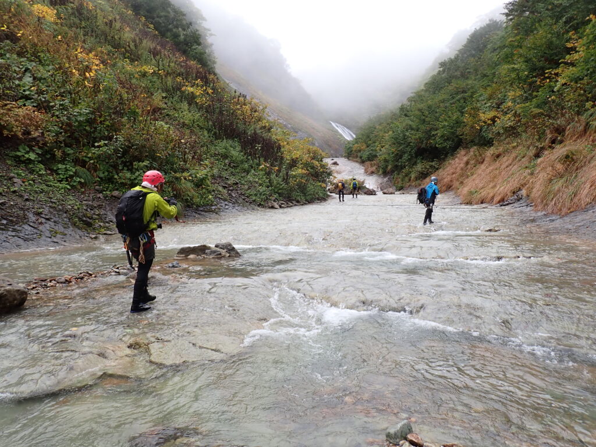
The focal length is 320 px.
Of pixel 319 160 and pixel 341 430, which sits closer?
pixel 341 430

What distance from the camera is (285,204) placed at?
18672mm

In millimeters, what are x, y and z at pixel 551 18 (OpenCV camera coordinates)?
(13679, -11041, 17516)

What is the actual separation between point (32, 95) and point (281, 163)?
12695mm

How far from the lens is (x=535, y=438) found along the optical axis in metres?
2.10

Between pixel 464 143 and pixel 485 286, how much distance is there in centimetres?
2580

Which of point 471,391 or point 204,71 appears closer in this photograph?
point 471,391

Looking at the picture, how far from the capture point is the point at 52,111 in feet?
35.2

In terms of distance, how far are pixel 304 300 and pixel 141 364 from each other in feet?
7.97

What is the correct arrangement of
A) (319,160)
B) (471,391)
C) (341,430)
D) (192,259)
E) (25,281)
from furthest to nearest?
1. (319,160)
2. (192,259)
3. (25,281)
4. (471,391)
5. (341,430)

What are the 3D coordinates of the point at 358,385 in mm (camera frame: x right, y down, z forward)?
(521, 1384, 2781)

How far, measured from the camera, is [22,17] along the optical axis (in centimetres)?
1301

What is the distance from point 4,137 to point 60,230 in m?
3.40

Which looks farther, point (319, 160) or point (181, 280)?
point (319, 160)

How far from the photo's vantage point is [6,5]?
13.0m

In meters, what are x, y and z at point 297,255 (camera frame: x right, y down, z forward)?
(-0.01, 0.77, 7.87)

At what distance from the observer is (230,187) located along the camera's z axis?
16.4 m

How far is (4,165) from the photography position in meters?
8.98

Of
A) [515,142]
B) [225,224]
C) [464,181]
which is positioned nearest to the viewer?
[225,224]

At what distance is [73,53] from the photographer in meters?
13.1

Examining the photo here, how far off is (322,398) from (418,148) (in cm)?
3425

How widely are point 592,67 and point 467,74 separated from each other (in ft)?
91.3

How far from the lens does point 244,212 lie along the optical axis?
50.4 ft
